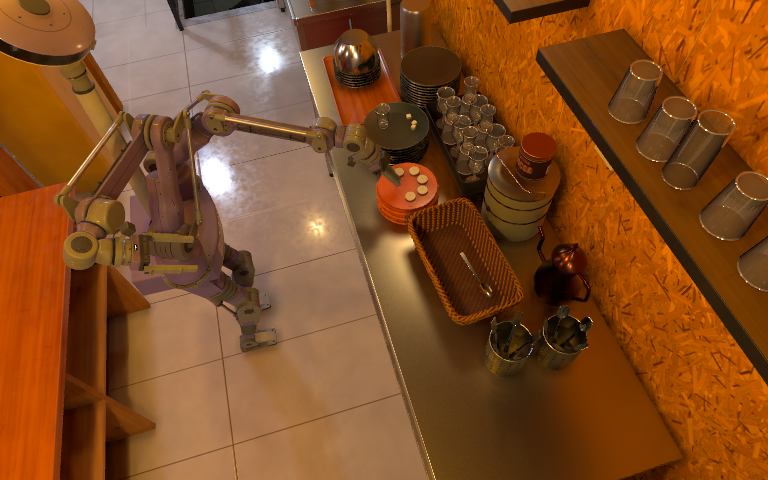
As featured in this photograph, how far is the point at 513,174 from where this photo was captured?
157.6cm

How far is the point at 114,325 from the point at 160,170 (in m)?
1.515

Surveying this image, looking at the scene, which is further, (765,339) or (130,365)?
(130,365)

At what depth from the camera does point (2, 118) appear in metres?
2.530

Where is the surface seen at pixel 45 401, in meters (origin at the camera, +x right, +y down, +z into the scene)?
(-0.979, 0.467, 1.477)

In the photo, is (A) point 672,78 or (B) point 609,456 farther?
(B) point 609,456

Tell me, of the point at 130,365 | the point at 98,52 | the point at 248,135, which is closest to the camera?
the point at 130,365

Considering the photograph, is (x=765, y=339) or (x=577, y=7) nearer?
(x=765, y=339)

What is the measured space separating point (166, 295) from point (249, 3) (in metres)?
2.897

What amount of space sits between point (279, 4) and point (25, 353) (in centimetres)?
320.5

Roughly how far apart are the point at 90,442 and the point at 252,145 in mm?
1937

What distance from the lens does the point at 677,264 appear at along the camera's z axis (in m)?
1.191

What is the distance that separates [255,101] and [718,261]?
10.261 ft

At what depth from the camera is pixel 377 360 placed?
7.971 feet

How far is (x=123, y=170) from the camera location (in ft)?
4.275

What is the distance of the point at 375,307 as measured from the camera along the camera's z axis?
233.8 cm

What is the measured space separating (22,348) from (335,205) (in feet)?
5.542

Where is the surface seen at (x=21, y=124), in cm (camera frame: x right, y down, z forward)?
(-183.6, -58.5, 258.5)

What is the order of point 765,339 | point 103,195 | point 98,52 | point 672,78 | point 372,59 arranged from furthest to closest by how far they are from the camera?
1. point 98,52
2. point 372,59
3. point 103,195
4. point 672,78
5. point 765,339

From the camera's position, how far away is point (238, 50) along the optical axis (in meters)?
3.750

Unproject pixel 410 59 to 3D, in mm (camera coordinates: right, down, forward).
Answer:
(109, -741, 2094)

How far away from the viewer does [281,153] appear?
3.178 meters

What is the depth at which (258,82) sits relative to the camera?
3.548 metres
